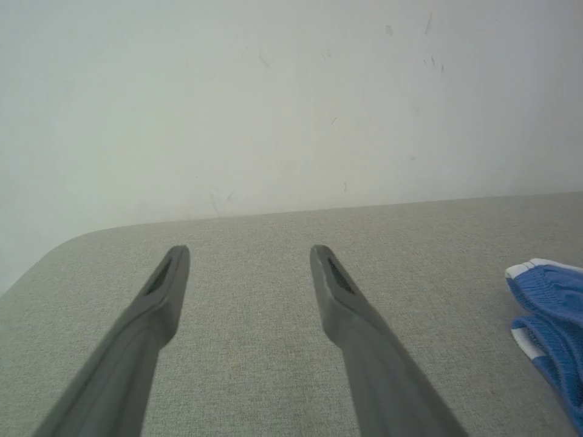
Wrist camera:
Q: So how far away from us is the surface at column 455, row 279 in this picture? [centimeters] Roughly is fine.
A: Around 30cm.
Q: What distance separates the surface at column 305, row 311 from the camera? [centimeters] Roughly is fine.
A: Estimated at 27cm.
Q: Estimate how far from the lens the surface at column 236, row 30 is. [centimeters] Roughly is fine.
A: 47cm from the camera.
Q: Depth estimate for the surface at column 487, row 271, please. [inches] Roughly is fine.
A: Around 12in.
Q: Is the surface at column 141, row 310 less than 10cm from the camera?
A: yep
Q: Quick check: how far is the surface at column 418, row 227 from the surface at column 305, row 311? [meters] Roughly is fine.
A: My estimate is 0.22m.
